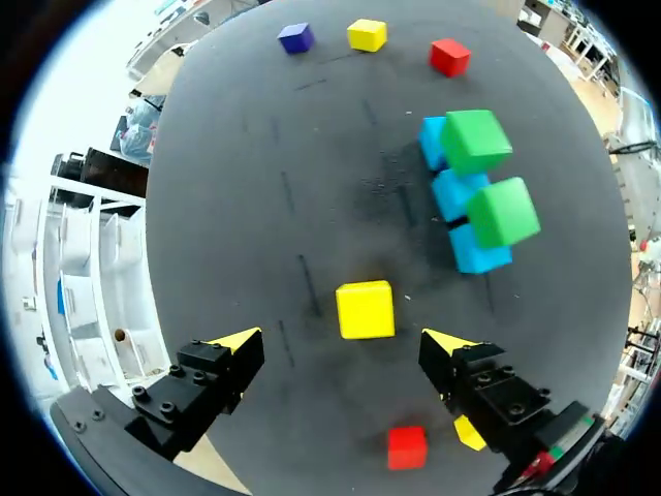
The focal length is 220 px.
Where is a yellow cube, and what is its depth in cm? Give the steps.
Pixel: (364, 308)
Edge pixels: (337, 313), (394, 307)
Apparent span = √((394 - 337)² + (313 - 307)²) = 57 px
True span ≈ 3.3 cm
Depth = focal length × true span / apparent span = 220 × 3.3 / 57 = 12.7 cm
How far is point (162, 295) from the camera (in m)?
0.189
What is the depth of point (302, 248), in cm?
16.1
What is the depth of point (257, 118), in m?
0.175
